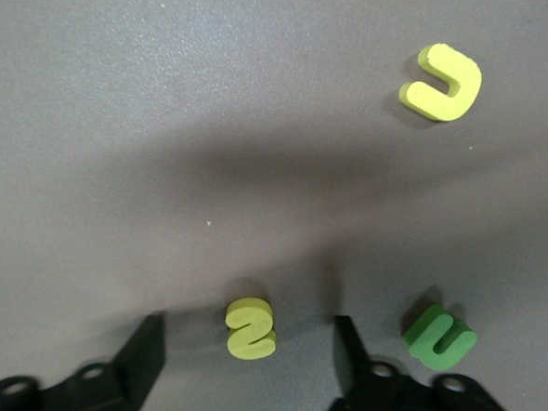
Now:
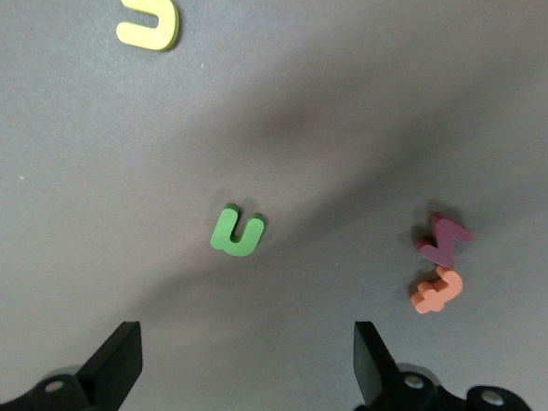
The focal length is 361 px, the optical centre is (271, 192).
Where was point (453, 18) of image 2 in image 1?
out of view
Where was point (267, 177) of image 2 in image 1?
[489, 285]
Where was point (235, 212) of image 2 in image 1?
[450, 320]
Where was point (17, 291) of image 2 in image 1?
hidden
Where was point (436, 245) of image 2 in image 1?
out of view
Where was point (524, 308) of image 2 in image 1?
out of view
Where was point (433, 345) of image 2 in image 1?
out of view
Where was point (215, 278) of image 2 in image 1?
hidden
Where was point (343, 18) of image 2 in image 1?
out of view
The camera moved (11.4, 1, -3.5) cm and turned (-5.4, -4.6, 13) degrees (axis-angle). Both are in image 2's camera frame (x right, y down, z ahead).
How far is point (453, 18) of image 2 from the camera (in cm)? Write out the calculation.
In image 1: out of view, so can't triangulate
Depth by eye ≈ 16.3 cm
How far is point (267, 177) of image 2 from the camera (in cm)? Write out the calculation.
In image 1: (489, 285)
Lens distortion: small
With the camera's turn undone = (489, 285) rotated by (5.4, 4.6, -13) degrees = (540, 197)
Disparity in x = 540 − 267 = 273 px
Pixels from centre = 540 − 271 = 269 px
Depth = (focal length × move right − pixels from centre × move ahead) / disparity = (361 × 11.4 − 269 × (-3.5)) / 273 = (4115.4 − (-941.5)) / 273 = 5056.9 / 273 = 18.5 cm
